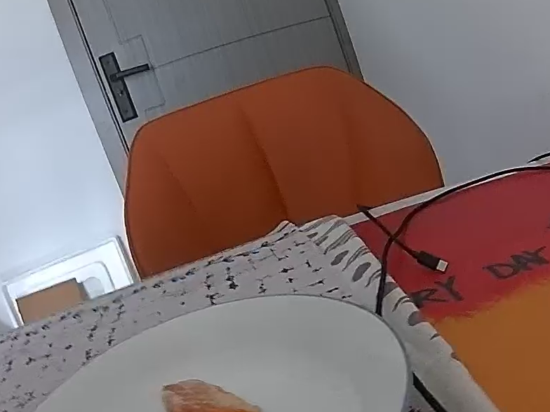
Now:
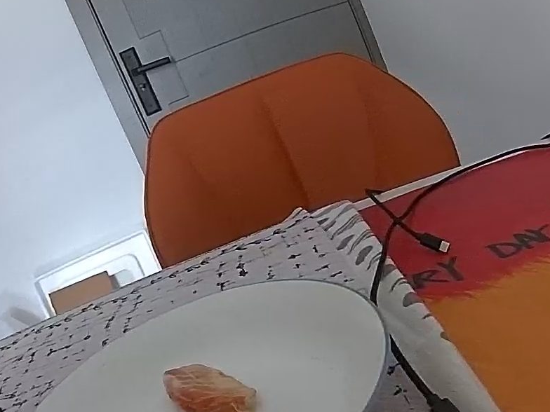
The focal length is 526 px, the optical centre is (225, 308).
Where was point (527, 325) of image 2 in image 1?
[532, 346]
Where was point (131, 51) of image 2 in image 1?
[110, 56]
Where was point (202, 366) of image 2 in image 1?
[201, 382]
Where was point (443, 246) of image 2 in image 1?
[441, 265]
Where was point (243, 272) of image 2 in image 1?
[233, 284]
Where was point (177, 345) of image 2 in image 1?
[172, 359]
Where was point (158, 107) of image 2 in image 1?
[134, 114]
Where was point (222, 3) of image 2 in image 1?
[204, 12]
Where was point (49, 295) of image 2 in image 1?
[16, 300]
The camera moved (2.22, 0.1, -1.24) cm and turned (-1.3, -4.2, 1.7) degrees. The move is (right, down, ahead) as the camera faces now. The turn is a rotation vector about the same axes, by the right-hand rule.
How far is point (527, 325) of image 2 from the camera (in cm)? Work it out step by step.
In image 1: (532, 346)
Lens distortion: too large to triangulate
Depth: about 24.7 cm
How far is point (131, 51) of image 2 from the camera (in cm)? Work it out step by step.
In image 1: (110, 56)
Lens distortion: too large to triangulate
Depth: about 151.4 cm
